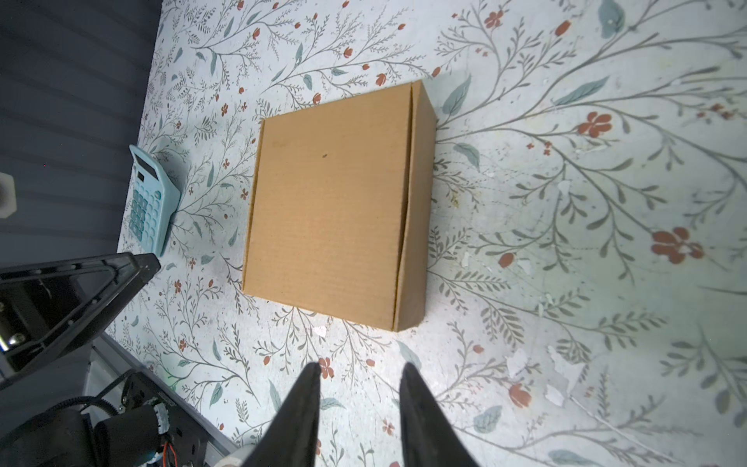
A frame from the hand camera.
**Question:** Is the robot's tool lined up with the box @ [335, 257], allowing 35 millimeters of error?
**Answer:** Yes

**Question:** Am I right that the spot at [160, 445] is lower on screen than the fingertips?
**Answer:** Yes

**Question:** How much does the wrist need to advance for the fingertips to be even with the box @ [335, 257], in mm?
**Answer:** 95

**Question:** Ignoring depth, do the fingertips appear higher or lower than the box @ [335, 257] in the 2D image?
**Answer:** Lower

